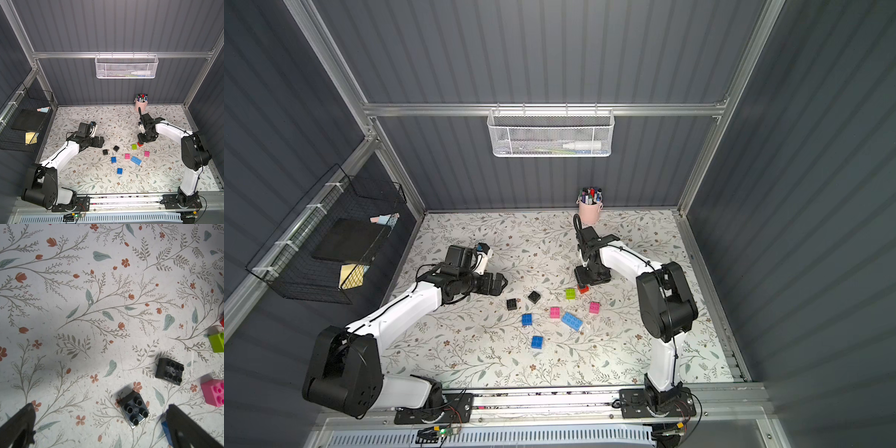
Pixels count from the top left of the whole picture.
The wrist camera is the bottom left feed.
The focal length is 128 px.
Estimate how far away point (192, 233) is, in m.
0.277
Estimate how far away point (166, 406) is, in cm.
20.4
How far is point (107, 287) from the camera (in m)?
0.215
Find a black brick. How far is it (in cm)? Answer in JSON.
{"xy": [135, 409], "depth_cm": 17.4}
